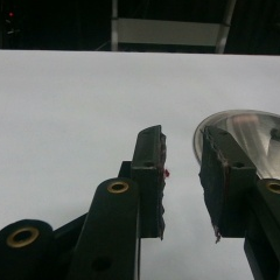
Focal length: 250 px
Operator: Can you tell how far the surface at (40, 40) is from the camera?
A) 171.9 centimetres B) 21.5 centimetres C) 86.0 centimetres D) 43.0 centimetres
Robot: A
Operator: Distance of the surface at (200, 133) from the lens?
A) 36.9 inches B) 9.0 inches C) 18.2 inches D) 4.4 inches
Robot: B
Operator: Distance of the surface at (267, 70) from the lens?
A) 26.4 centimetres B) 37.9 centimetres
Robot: B
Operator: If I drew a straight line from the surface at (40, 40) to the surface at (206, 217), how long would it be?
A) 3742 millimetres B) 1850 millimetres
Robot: B
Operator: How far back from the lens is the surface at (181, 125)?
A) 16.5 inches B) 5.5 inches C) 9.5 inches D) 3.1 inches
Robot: C
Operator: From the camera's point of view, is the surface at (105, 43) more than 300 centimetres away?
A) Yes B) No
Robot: B
